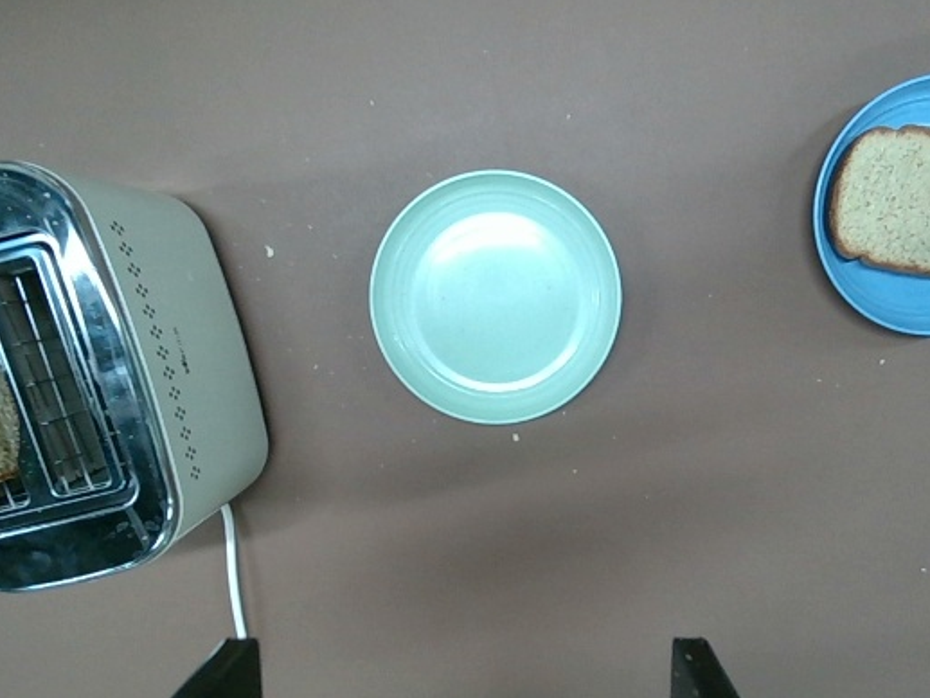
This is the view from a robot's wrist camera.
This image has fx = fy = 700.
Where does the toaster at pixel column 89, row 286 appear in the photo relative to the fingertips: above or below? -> The toaster at pixel column 89, row 286 appears above the fingertips in the photo.
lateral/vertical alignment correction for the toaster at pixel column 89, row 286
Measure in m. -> Shift it 0.231 m left and 0.100 m up.
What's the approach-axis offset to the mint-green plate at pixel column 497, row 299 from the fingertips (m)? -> Approximately 0.414 m.
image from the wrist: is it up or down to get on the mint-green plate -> Move up in the image.
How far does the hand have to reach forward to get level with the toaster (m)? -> 0.238 m.
